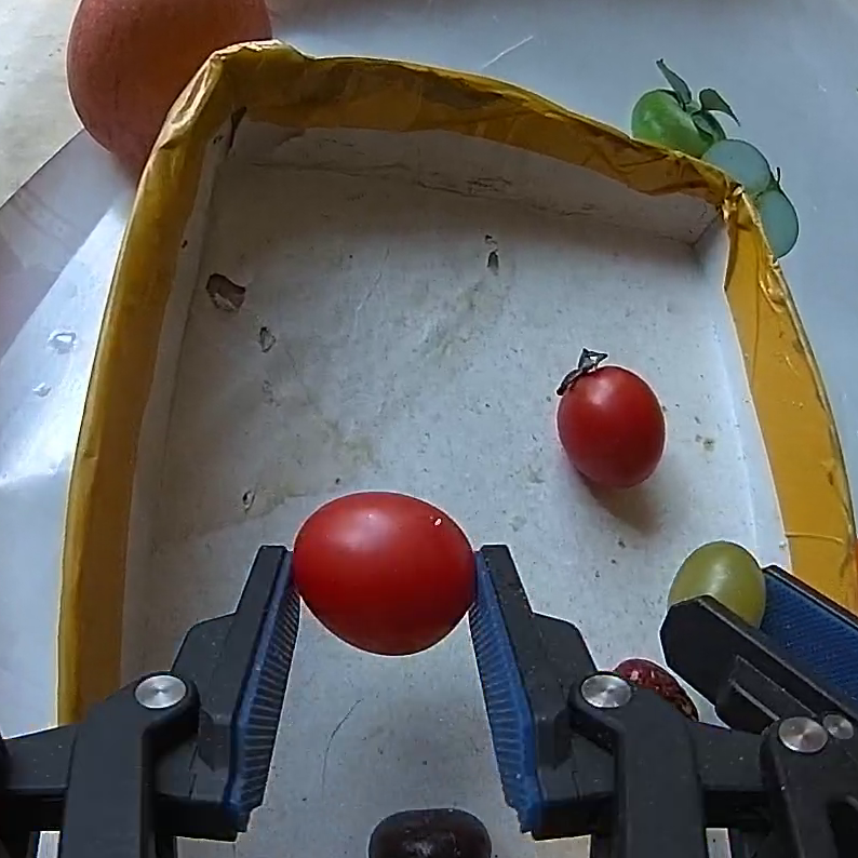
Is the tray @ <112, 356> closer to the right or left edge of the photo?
left

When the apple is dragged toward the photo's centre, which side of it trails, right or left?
left

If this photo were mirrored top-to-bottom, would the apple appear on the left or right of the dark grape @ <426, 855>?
left

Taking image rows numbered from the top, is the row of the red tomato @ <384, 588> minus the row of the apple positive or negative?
positive

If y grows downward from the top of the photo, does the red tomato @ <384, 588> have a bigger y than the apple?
yes

